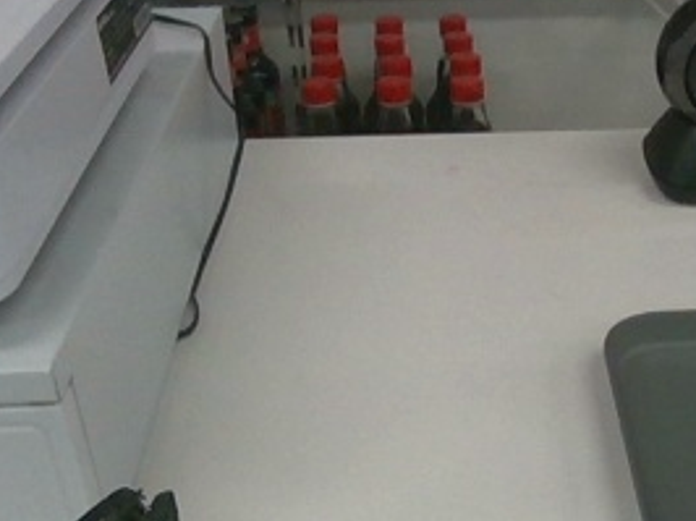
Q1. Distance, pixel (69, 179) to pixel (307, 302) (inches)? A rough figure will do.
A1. Just about 7in.

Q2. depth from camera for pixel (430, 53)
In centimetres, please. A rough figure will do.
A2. Estimated at 116cm.

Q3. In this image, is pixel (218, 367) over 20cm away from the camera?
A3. yes

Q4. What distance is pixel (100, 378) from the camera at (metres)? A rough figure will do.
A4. Estimated at 0.42m.

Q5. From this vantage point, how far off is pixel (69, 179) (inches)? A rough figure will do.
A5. It's about 17in away.

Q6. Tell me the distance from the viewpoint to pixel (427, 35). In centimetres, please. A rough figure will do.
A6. The camera is 117cm from pixel (427, 35).

